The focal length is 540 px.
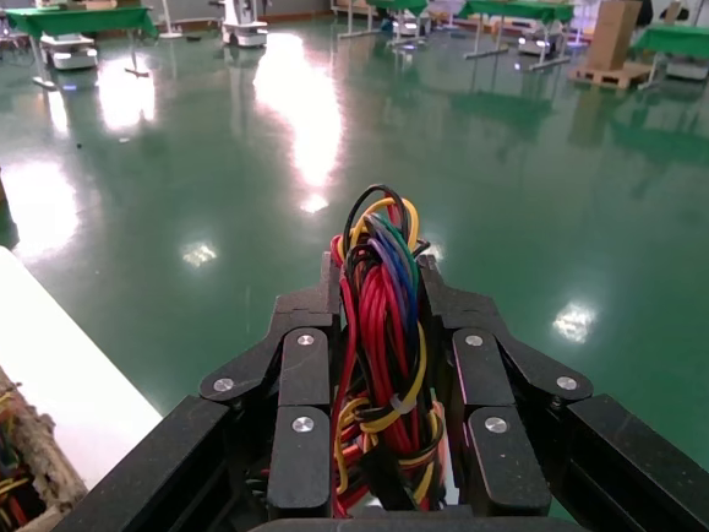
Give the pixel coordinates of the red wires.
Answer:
[387,323]

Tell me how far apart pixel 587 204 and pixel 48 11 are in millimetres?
5019

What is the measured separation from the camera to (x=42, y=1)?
5546 mm

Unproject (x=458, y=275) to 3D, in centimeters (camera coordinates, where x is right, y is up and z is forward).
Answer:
(49.7, -4.4, 257.3)

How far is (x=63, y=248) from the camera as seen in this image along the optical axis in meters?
2.523

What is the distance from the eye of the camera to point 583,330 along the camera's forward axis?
2.271 meters

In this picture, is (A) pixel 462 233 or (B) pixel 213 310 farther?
(A) pixel 462 233

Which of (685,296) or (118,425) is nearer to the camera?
(118,425)

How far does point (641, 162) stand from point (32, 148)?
14.462ft

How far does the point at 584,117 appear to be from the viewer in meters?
5.068

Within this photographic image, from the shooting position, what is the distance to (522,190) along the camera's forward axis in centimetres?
350.2

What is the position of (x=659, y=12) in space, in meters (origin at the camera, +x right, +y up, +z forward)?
(4.018, 3.339, 7.076)

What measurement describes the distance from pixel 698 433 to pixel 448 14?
27.026 feet

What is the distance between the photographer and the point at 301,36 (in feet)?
25.393

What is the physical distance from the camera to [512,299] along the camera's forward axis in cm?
243.3

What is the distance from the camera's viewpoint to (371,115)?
4.638m

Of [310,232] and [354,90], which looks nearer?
[310,232]

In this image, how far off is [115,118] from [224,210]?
1.878 metres
